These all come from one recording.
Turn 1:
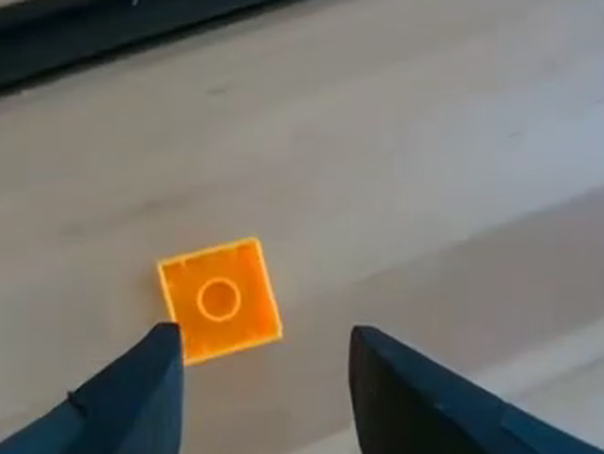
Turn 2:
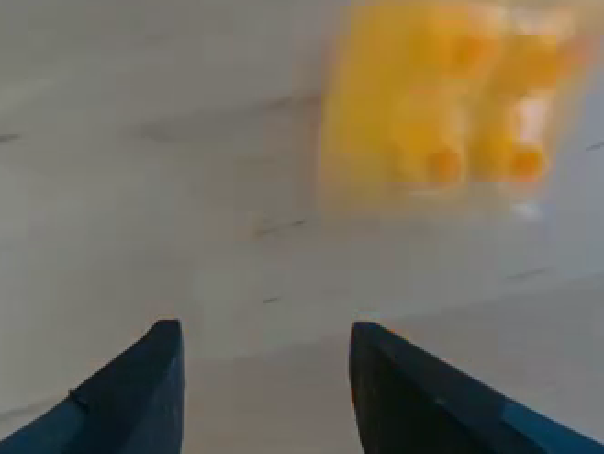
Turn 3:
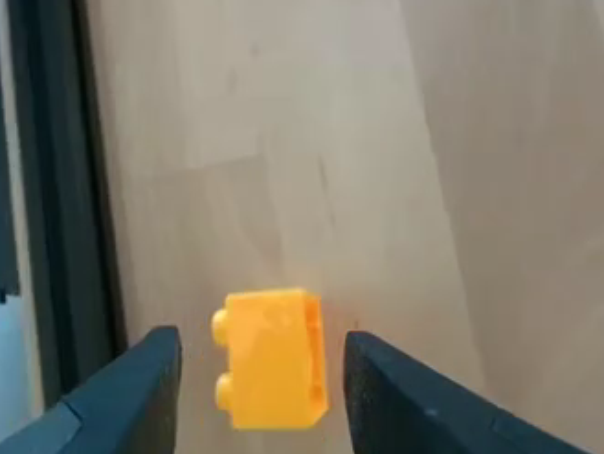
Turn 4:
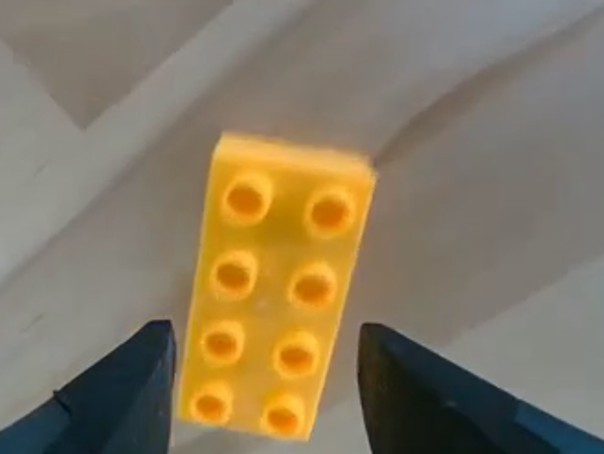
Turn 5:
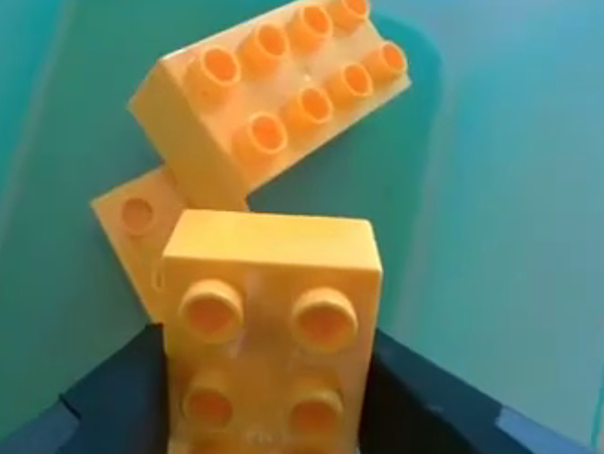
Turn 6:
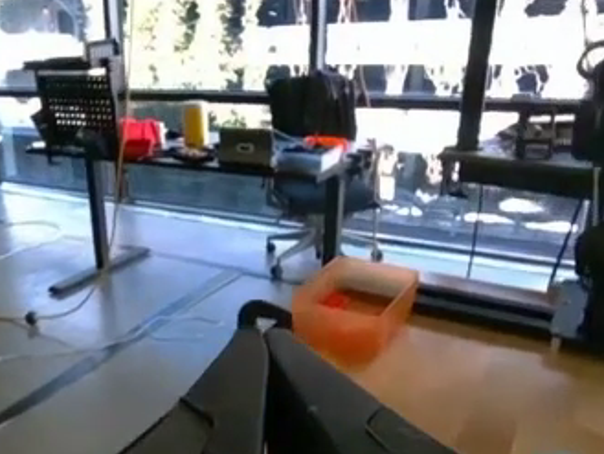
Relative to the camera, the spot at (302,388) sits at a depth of 8.0 centimeters.
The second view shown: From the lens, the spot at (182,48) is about 11.7 centimeters away.
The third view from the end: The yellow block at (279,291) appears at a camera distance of 11.9 centimeters.
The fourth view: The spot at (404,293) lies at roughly 14.4 centimeters from the camera.
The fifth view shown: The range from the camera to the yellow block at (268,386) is 9.0 centimeters.
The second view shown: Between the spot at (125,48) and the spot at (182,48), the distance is 1.1 centimeters.
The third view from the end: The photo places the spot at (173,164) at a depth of 13.1 centimeters.
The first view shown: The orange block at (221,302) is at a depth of 19.0 centimeters.
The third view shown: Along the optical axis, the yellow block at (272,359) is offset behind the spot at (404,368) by 5.1 centimeters.
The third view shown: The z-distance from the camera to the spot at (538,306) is 15.9 centimeters.
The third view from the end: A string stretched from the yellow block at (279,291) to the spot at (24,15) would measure 7.9 centimeters.
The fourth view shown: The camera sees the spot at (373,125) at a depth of 13.1 centimeters.
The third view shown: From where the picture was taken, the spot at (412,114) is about 17.5 centimeters away.
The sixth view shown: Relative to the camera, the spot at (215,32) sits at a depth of 377.3 centimeters.
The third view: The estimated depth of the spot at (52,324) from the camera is 17.0 centimeters.
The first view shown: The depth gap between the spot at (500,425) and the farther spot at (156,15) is 11.6 centimeters.
